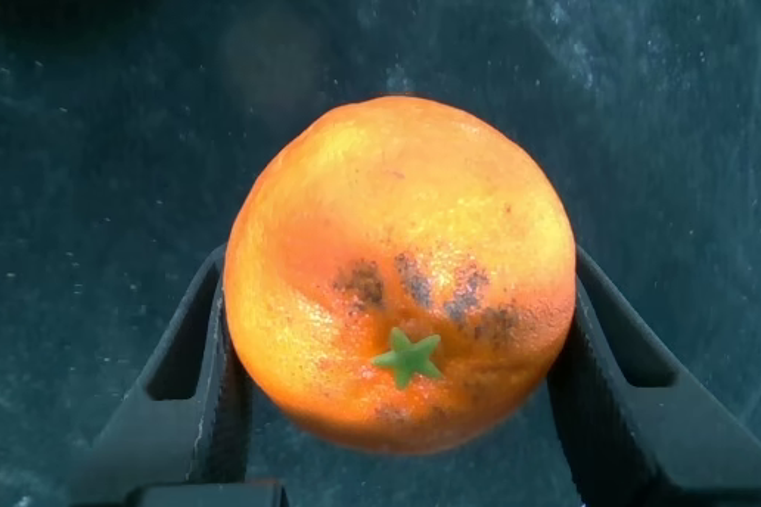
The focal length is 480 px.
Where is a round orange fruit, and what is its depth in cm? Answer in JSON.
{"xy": [398, 266], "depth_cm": 7.4}
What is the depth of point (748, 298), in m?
0.237
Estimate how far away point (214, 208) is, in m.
0.143
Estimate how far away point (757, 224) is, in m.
0.239
